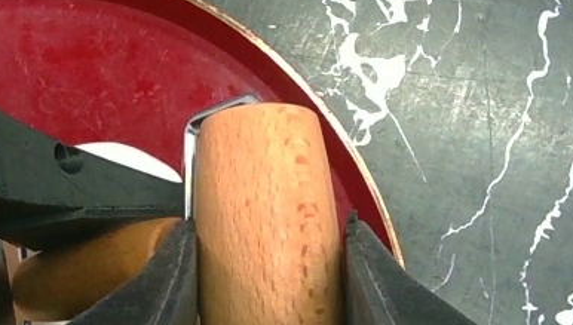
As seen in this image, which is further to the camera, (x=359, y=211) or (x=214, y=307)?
(x=359, y=211)

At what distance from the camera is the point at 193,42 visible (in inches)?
10.15

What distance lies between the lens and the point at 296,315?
12.1cm

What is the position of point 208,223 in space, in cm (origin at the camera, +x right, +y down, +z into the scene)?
(-1.6, 1.2, 12.8)

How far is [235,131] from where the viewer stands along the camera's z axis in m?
0.128

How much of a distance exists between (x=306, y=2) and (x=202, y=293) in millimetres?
163

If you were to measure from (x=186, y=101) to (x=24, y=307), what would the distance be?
10.7 cm

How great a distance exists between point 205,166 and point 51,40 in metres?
0.160

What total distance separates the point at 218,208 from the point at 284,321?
0.025 metres

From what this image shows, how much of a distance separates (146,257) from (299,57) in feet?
0.427

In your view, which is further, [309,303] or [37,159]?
[37,159]

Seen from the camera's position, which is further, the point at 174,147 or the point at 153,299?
the point at 174,147

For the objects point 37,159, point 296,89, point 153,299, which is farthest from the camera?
point 296,89

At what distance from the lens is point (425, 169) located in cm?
25.9

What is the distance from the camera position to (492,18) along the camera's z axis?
25.5cm

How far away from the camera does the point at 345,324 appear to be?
12.8 centimetres

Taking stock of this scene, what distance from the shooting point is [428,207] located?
25.9cm

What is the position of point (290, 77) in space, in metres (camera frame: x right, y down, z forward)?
(0.001, -0.032, 0.242)

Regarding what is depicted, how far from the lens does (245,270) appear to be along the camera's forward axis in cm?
12.2

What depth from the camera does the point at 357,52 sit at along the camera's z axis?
25.8 centimetres

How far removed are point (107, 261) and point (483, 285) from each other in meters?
0.160

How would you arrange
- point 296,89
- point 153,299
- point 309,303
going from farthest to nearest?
point 296,89, point 309,303, point 153,299

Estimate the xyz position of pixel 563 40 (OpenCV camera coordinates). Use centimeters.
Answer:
(11.0, -4.8, 25.4)
